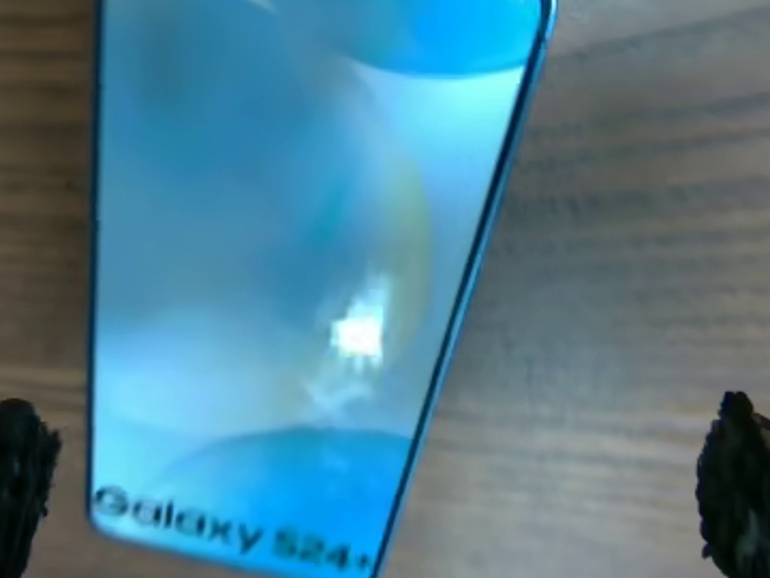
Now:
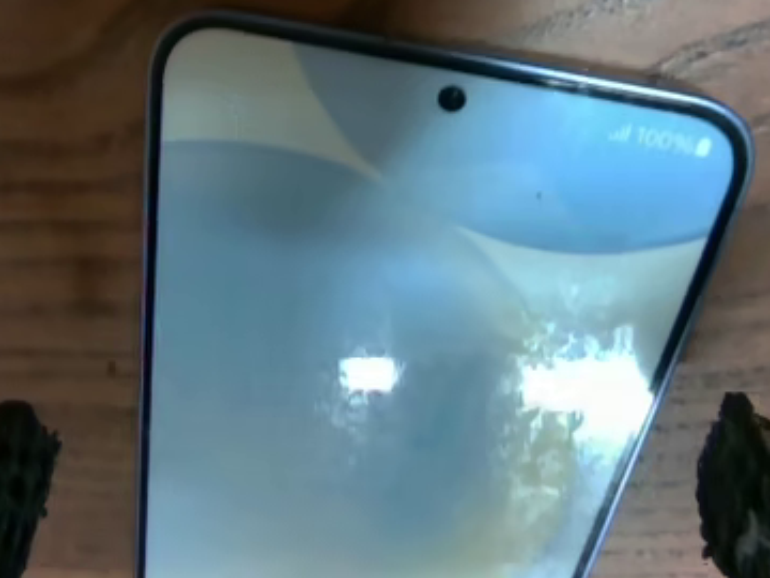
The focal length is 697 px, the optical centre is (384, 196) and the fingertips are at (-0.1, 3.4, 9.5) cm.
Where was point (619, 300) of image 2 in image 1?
[461, 119]
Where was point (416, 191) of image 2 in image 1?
[302, 22]
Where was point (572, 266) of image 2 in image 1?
[422, 88]
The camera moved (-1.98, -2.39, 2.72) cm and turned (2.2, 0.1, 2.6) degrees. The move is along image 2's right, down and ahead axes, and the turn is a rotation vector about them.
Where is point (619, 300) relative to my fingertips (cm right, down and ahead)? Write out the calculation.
In image 1: (461, 119)
Lens distortion: small
Corrected for the turn = (461, 119) rotated by (-2.2, -0.1, -2.6) degrees = (457, 143)
Shift in x = 457 − 619 = -162 px
Pixels from centre = 457 − 384 = 73 px
Depth = (focal length × move right − pixels from centre × move ahead) ÷ shift = (697 × (-1.98) − 73 × 2.72) ÷ (-162) = (-1380.06 − 198.56) ÷ (-162) = -1578.62 ÷ (-162) = 9.7 cm
Right of the camera = (x − centre x) × depth ÷ focal length = (619 − 384) × 9.7 ÷ 697 = 3.3 cm
Down from the camera = (y − centre y) × depth ÷ focal length = (300 − 196) × 9.7 ÷ 697 = 1.4 cm
From the fingertips = (right, down, depth) − fingertips = (3.3, 1.4, 9.7) − (-0.1, 3.4, 9.5) = (3.4, -2.0, 0.2) cm
Is that point where the fingertips would close? maybe
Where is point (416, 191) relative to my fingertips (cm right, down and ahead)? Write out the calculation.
In image 1: (302, 22)
Lens distortion: small
Corrected for the turn = (302, 22) rotated by (-2.2, -0.1, -2.6) degrees = (294, 54)
Shift in y = 54 − 191 = -137 px
Pixels from centre = 54 − 196 = -142 px
Depth = (focal length × move down − pixels from centre × move ahead) ÷ shift = (697 × (-2.39) − (-142) × 2.72) ÷ (-137) = (-1665.83 − (-386.24)) ÷ (-137) = -1279.59 ÷ (-137) = 9.3 cm
Right of the camera = (x − centre x) × depth ÷ focal length = (416 − 384) × 9.3 ÷ 697 = 0.4 cm
Down from the camera = (y − centre y) × depth ÷ focal length = (191 − 196) × 9.3 ÷ 697 = -0.1 cm
From the fingertips = (right, down, depth) − fingertips = (0.4, -0.1, 9.3) − (-0.1, 3.4, 9.5) = (0.5, -3.5, -0.2) cm
Is that point where the fingertips would close? no
